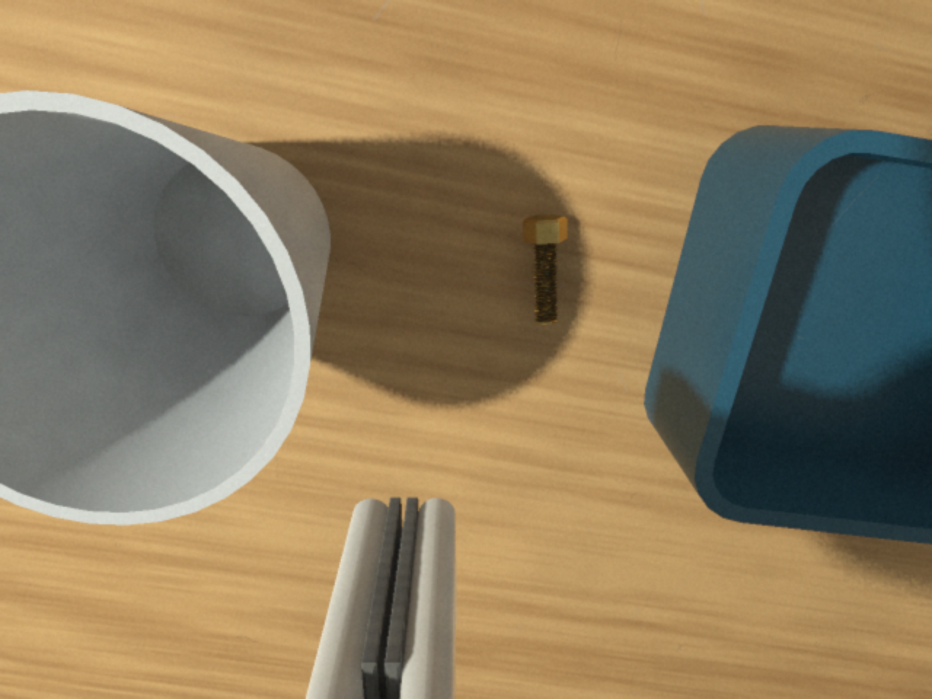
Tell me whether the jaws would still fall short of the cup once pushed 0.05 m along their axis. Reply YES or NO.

YES.

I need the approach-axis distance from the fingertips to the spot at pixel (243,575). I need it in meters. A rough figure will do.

0.12

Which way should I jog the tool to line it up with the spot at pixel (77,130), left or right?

left

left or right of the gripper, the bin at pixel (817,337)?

right

